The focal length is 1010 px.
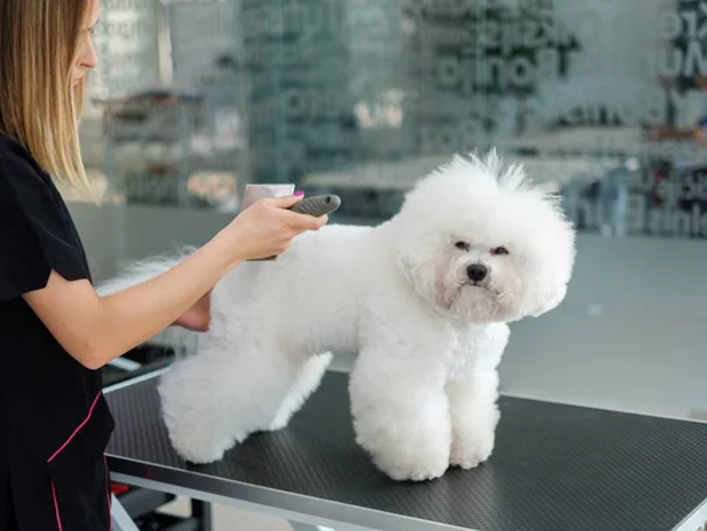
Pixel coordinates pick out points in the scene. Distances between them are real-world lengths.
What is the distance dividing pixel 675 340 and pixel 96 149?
3.20m

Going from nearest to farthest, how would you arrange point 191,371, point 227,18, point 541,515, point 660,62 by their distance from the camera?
1. point 541,515
2. point 191,371
3. point 660,62
4. point 227,18

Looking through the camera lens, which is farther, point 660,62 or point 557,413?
point 660,62

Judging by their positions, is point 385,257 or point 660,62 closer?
point 385,257

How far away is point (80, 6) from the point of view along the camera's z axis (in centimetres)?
116

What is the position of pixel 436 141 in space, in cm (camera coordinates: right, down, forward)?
(36, -54, 434)

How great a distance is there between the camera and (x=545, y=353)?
4156mm

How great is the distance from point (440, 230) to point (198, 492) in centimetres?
59

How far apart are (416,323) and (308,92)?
3.30 m

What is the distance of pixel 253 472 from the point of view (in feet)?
5.44

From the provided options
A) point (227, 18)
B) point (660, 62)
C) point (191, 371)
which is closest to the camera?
point (191, 371)

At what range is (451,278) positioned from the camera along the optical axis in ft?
4.82

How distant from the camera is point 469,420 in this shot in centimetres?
165

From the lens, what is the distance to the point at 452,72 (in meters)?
4.24

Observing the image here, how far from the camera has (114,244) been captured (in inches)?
210

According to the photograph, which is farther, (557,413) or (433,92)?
(433,92)

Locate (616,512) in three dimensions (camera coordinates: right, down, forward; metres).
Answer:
(0.38, 0.36, 1.46)

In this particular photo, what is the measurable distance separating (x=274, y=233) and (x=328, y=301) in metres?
0.29

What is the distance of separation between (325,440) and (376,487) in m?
0.25

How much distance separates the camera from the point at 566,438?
179cm

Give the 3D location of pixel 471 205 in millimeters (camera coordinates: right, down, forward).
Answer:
(174, -89, 1488)

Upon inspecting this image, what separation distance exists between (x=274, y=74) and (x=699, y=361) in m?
2.32

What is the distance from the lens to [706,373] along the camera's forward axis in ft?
12.3
